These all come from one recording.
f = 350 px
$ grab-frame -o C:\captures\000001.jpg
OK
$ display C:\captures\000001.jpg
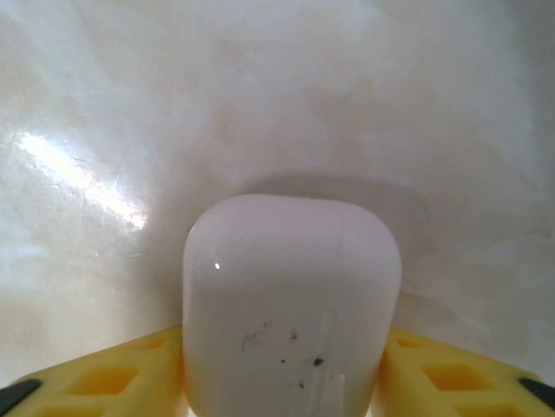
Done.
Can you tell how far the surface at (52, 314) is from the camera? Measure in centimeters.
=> It's roughly 9.0 centimetres from the lens.
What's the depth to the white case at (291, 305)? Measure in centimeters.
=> 6.7 centimetres, roughly.
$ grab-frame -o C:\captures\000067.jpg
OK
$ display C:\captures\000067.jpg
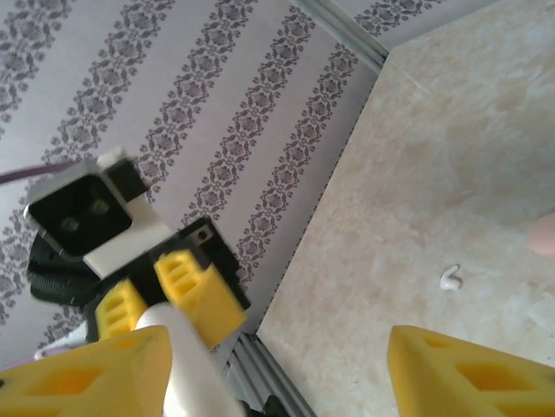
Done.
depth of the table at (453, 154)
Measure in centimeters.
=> The camera is 49.6 centimetres from the table at (453, 154).
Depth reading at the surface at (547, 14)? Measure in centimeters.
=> Somewhere near 46.5 centimetres.
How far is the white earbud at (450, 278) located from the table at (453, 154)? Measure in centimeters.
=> 19.1 centimetres or so.
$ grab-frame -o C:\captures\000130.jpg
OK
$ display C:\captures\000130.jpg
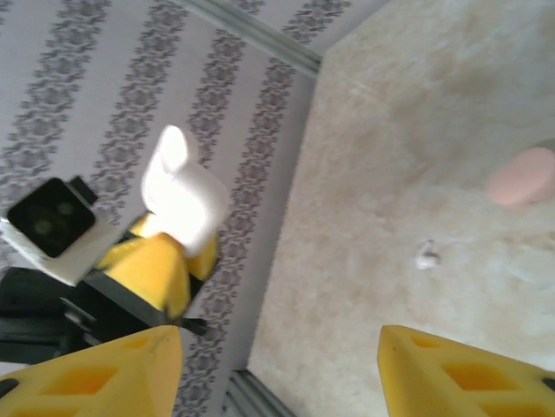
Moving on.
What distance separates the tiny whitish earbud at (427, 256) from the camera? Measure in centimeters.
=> The camera is 38.1 centimetres from the tiny whitish earbud at (427, 256).
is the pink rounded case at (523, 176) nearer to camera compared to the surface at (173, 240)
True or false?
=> False
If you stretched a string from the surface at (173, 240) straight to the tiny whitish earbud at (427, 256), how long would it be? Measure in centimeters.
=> roughly 30.2 centimetres
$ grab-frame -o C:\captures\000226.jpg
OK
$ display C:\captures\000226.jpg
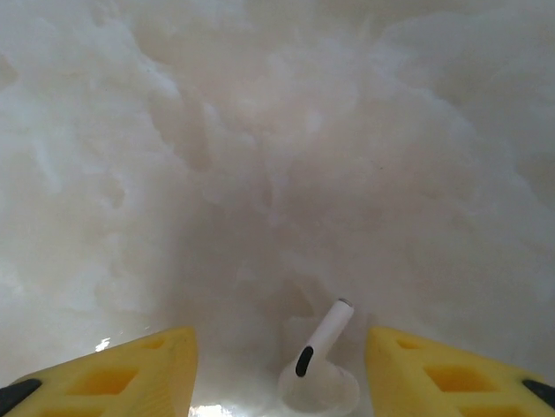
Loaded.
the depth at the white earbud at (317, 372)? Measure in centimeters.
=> Estimated at 10.4 centimetres.
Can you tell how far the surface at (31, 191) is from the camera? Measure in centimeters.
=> Around 11.0 centimetres.
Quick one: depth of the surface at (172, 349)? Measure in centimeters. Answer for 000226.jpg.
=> Approximately 7.6 centimetres.
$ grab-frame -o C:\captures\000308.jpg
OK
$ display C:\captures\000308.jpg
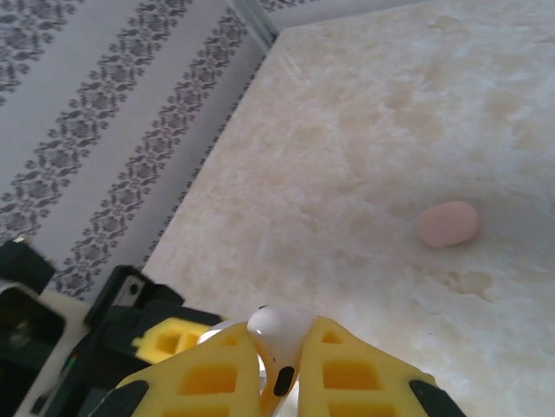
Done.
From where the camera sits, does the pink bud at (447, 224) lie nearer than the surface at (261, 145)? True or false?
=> True
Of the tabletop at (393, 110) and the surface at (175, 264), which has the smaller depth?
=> The nearer one is the tabletop at (393, 110).
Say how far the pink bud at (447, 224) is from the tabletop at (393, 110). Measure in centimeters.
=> 20.8 centimetres
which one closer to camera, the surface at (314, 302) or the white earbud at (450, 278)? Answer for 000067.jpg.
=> the white earbud at (450, 278)
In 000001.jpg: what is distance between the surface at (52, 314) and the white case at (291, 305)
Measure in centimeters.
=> Roughly 6.7 centimetres in a straight line.
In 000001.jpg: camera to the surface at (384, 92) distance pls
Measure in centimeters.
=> Roughly 7.1 centimetres from the viewpoint.
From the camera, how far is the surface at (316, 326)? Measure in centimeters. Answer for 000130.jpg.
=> Maybe 52.8 centimetres.
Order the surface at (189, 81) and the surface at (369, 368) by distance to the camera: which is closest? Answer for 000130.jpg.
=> Pretty sure it's the surface at (369, 368).
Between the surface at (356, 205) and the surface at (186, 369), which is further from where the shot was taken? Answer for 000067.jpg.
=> That's the surface at (356, 205).
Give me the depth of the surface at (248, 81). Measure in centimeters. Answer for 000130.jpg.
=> Roughly 78.9 centimetres.
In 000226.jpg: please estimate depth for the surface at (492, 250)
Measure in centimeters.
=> Around 10.3 centimetres.
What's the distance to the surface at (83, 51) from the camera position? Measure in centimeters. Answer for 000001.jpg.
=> The depth is 6.9 centimetres.
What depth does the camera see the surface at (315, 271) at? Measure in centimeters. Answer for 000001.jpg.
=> It's roughly 6.5 centimetres from the lens.
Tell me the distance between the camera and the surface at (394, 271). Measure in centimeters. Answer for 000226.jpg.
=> About 10.4 centimetres from the camera.
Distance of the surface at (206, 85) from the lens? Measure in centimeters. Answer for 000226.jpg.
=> 10.9 centimetres or so.
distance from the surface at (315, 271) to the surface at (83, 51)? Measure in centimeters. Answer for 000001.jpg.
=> It comes to 6.3 centimetres.
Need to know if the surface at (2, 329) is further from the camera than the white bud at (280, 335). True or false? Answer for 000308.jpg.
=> True
